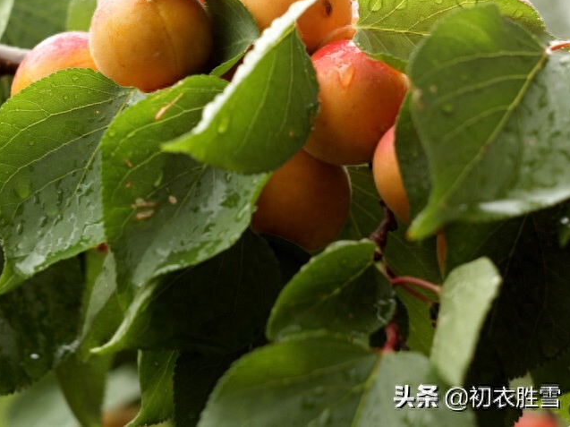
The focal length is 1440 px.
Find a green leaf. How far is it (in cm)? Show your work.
Position in the image: (48, 170)
Edge pixels: (17, 286), (73, 69)
Apparent size = sqrt((73 - 17)^2 + (286 - 69)^2) = 224 px
True size ≈ 7.4 cm
Distance = focal length * true size / apparent size = 1440 * 7.4 / 224 = 47.6 cm
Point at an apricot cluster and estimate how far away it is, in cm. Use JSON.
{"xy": [182, 47], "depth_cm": 48.8}
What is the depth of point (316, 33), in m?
0.489
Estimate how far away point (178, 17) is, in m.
0.487
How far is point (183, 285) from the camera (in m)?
0.458
